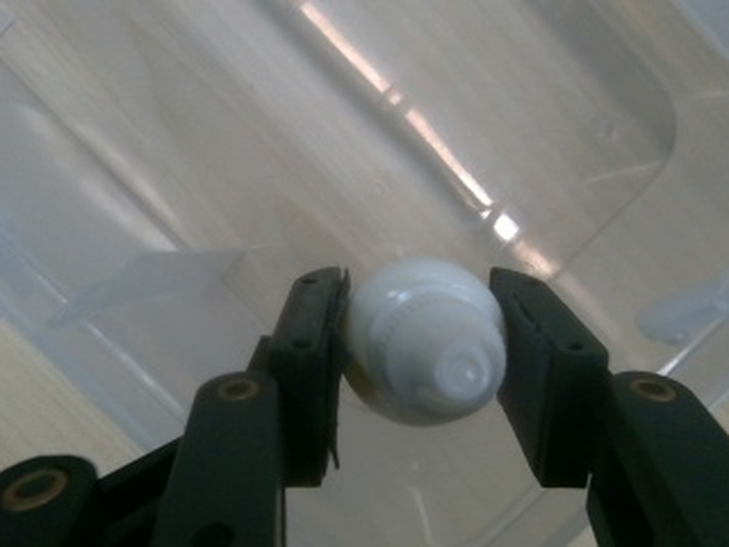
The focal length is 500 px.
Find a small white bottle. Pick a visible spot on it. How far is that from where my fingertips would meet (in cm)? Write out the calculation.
Where the fingertips would meet: at (406, 311), depth ≈ 11.2 cm
Small white bottle: at (424, 317), depth ≈ 8.0 cm
Forward = object depth - fingertip depth = 8.0 - 11.2 = -3.2 cm
Right of the fingertips ≈ 0.0 cm
Down from the fingertips ≈ -0.1 cm
Total distance = √(forward² + right² + down²) = √((-3.2)² + 0.0² + (-0.1)²) = 3.2 cm
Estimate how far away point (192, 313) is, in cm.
19.6
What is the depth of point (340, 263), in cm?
19.7
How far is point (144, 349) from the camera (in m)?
0.197
